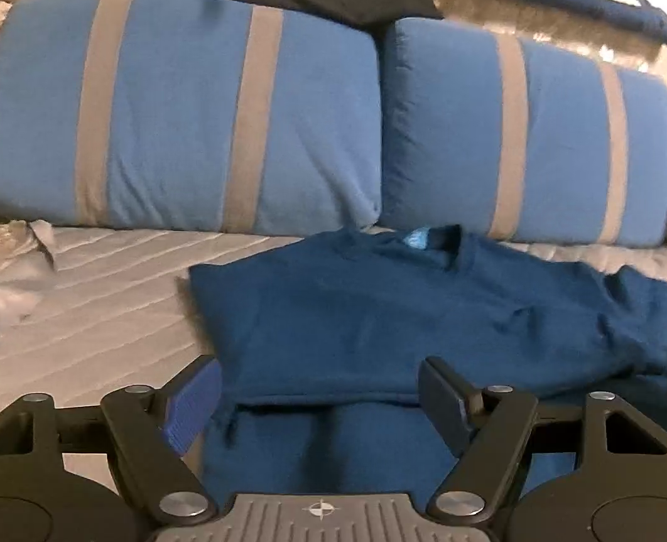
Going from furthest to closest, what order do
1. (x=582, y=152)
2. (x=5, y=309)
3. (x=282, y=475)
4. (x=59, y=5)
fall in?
(x=582, y=152) > (x=59, y=5) > (x=5, y=309) > (x=282, y=475)

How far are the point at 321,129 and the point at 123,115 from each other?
0.790 feet

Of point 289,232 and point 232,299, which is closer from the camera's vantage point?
point 232,299

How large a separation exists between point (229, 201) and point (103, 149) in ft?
0.55

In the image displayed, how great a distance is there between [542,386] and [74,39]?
0.62 metres

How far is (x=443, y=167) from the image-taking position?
1.953 feet

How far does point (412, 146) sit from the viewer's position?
1.931 ft

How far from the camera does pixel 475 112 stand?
582mm

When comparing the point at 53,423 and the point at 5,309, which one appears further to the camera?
the point at 5,309

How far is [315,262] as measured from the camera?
0.50 m

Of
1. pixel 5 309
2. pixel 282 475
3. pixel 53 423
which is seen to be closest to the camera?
pixel 53 423

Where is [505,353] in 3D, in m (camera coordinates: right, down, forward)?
(0.151, 0.073, 0.387)

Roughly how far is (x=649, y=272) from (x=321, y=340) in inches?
21.20

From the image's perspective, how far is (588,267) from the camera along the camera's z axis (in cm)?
54.5

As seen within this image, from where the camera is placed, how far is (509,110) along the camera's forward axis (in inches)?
23.06

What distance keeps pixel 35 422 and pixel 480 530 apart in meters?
0.08

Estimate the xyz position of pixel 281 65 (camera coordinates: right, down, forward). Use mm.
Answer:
(-63, -251, 531)

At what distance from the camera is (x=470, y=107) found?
0.58m

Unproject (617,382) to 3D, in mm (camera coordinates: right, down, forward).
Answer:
(252, 99, 351)

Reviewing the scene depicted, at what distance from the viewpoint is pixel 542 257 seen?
61.4 cm

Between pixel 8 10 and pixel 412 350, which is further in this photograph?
pixel 8 10

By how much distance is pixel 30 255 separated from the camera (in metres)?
0.44

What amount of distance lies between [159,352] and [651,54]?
970 mm
